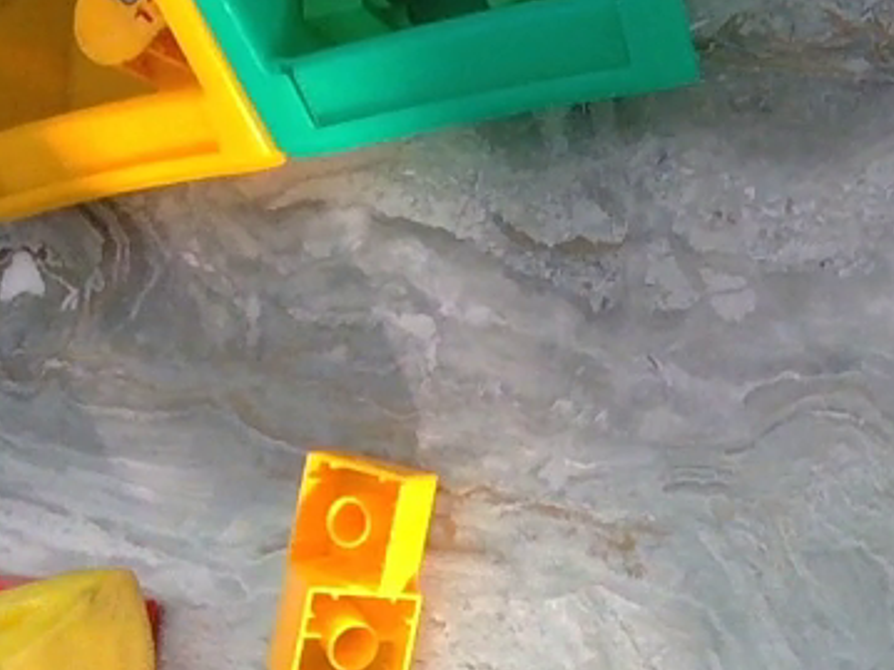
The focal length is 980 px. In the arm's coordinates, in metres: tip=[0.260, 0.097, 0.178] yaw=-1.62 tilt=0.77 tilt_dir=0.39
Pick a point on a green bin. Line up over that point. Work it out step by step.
Green bin: pixel (447, 73)
Spot straight below the gripper: (800, 525)
Gap right in the picture ≈ -0.074 m
Gap up in the picture ≈ 0.116 m
Picture right, in the arm's axes = (cos(yaw), sin(yaw)) = (cos(-1.62), sin(-1.62)) = (-0.049, -0.999)
Picture up, in the arm's axes = (-sin(yaw), cos(yaw)) = (0.999, -0.049)
Move = gap right · picture right + gap up · picture up = -0.074 · (-0.049, -0.999) + 0.116 · (0.999, -0.049) = (0.120, 0.068) m
Goal = tip + move = (0.260, 0.097) + (0.120, 0.068) = (0.380, 0.165) m
Distance to move = √(0.120² + 0.068²) = 0.138 m
Lined up before moving (within 0.02 m)? 0.138 ≥ 0.02, so no
